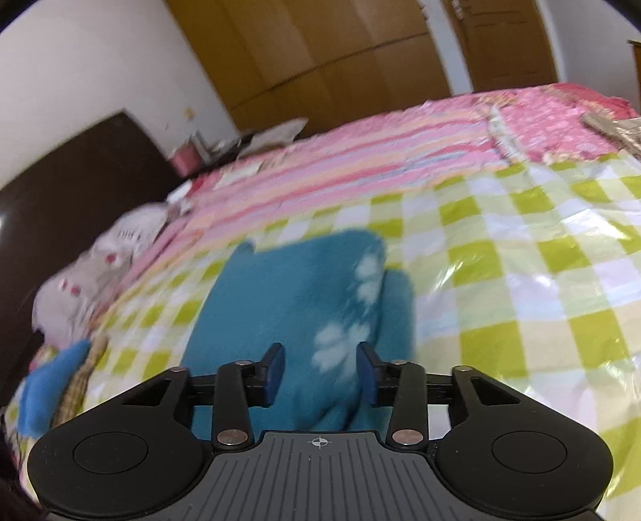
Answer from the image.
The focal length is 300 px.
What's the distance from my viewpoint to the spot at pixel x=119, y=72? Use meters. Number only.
1.172
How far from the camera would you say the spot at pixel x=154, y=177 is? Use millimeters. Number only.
1317
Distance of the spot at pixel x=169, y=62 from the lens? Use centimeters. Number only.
153.8
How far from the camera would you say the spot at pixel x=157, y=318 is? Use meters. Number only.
0.507
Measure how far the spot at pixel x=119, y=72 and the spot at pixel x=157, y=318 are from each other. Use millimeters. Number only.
1730
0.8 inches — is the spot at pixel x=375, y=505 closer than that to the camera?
No.
